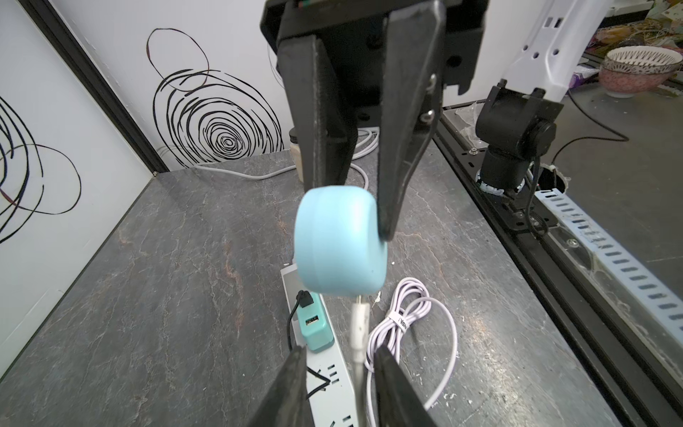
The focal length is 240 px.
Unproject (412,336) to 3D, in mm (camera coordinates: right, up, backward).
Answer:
(86, -132, -279)

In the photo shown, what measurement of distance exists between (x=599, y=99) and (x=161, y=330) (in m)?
0.97

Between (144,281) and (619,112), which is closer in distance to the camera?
(144,281)

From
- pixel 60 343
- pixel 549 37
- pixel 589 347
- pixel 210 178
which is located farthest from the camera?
pixel 210 178

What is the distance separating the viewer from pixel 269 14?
0.12m

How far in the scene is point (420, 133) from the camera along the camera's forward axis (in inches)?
4.28

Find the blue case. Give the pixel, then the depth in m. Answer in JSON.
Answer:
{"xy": [338, 243], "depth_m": 0.083}

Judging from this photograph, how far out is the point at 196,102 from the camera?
1.916 feet

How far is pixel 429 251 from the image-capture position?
1.155ft

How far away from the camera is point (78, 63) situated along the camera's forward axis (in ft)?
1.62

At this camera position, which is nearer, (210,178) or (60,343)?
(60,343)

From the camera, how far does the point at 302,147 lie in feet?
0.36

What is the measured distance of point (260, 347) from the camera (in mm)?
298

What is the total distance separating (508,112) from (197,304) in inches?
19.90

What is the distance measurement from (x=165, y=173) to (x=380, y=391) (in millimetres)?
741

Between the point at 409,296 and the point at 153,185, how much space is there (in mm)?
646

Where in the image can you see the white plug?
[359,325]

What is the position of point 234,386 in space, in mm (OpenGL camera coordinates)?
(-120, -182, -273)

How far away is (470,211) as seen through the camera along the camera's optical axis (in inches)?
15.38
